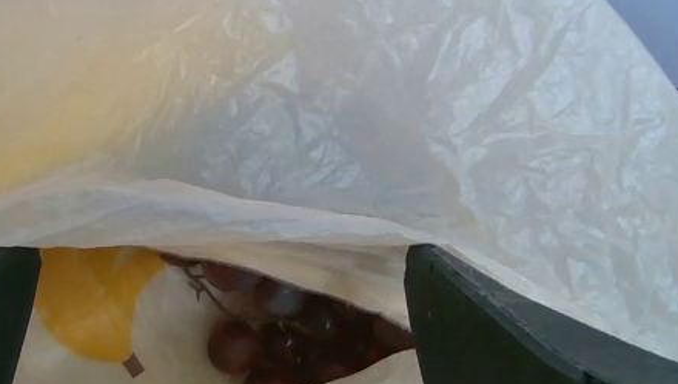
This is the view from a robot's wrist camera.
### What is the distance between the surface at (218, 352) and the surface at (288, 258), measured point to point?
0.097m

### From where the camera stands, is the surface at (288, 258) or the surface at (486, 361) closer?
The surface at (486, 361)

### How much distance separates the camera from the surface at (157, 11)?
0.238m

